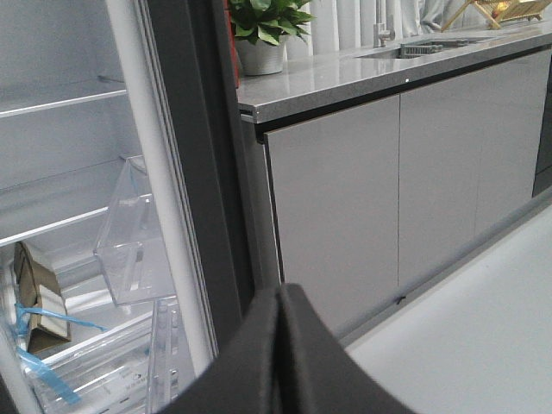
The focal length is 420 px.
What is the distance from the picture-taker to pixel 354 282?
4.232 feet

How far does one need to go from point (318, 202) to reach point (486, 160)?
2.919ft

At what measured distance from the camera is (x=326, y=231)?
113.6 cm

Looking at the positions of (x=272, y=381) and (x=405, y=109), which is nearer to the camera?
(x=272, y=381)

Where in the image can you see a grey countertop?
[362,72]

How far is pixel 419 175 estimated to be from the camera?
1.363m

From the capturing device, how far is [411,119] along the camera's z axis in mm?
1256

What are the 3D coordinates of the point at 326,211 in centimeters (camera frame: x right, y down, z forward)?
(12.4, 3.6, 111.4)

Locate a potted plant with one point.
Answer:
(263,26)

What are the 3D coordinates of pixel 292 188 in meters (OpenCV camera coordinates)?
(0.032, -0.023, 1.011)

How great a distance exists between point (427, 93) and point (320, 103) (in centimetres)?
49.7

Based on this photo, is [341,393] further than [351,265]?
No

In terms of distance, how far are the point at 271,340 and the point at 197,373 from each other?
0.436 meters

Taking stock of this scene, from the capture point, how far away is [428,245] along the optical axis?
4.994 ft

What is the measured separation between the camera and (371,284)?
1353 mm

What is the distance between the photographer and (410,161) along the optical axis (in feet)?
4.291

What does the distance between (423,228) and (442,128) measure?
0.342 m

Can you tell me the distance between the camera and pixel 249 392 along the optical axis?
6.7cm

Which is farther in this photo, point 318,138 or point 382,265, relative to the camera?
point 382,265
